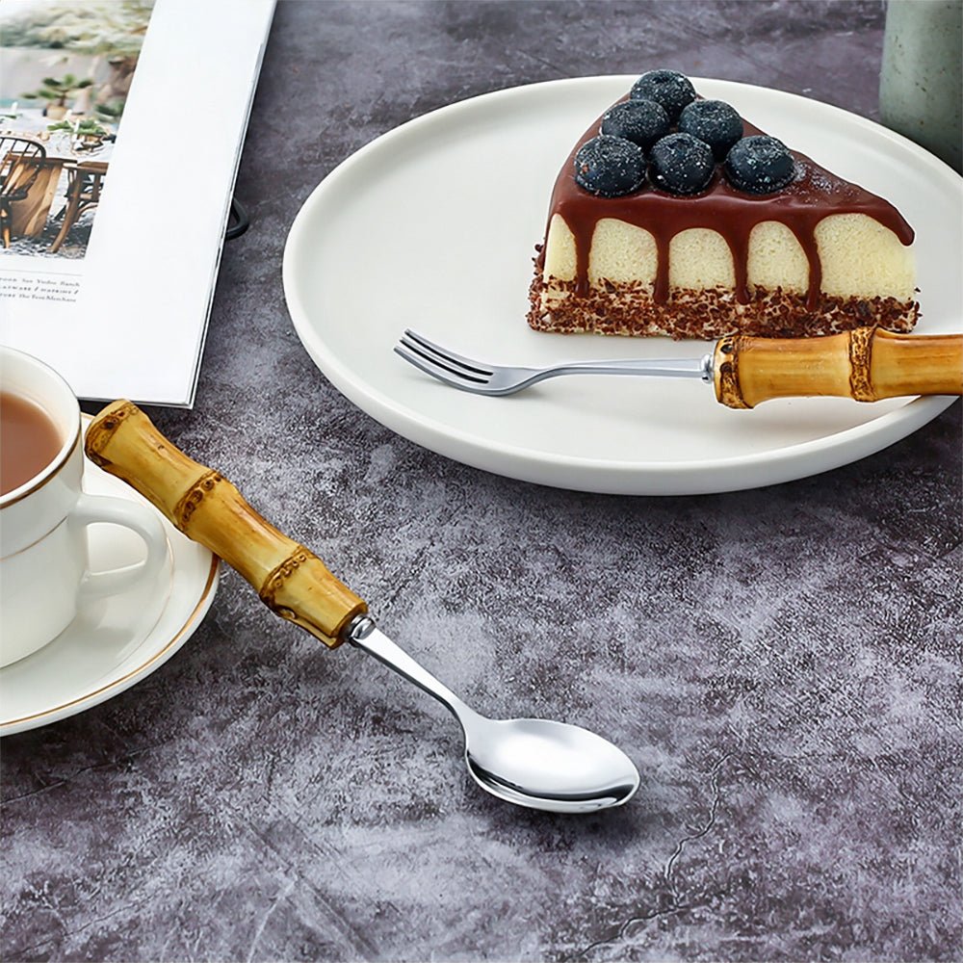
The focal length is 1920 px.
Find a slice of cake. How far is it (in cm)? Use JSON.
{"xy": [711, 232], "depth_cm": 50.4}
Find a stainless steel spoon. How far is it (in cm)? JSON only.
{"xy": [343, 616], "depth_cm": 40.7}
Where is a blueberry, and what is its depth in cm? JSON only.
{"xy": [760, 165], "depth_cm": 49.1}
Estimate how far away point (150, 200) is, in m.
0.53
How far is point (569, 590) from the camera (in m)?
0.44
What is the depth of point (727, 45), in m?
0.62
